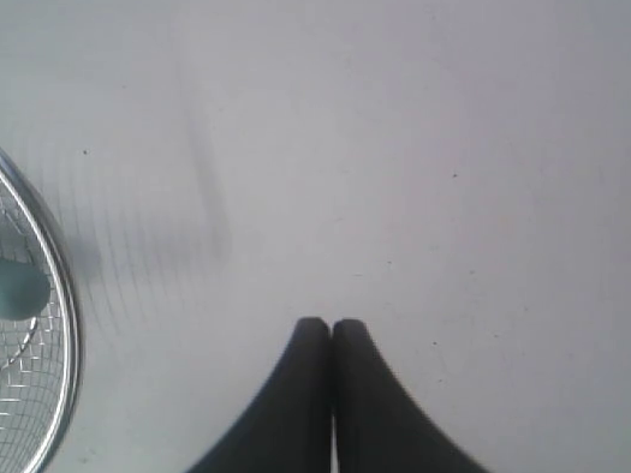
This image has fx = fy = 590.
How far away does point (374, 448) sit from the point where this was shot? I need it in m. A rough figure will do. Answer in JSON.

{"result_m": 0.07}

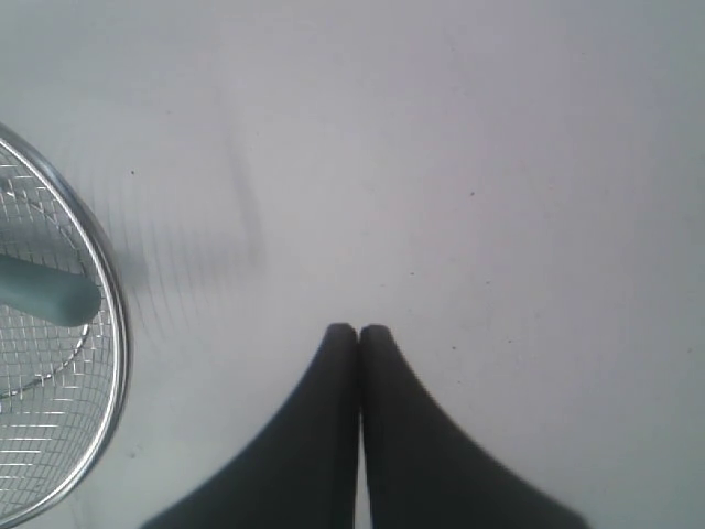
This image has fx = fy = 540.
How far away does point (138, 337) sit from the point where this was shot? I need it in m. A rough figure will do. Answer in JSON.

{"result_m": 0.28}

